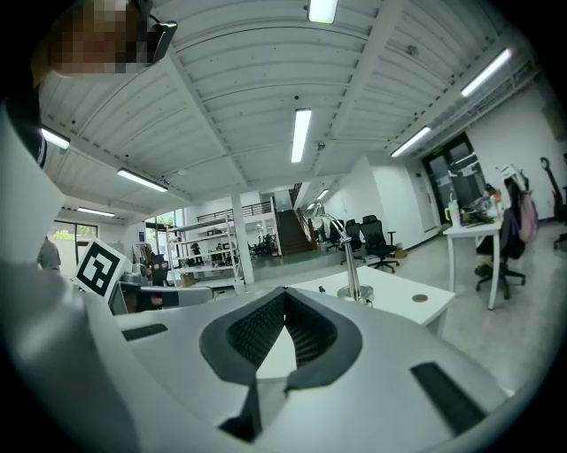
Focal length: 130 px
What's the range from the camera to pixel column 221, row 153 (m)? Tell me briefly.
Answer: The depth is 2.07 m.
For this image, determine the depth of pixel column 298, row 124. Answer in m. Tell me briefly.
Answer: It's roughly 1.53 m from the lens.
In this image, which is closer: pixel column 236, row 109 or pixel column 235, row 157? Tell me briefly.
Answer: Should be pixel column 236, row 109.
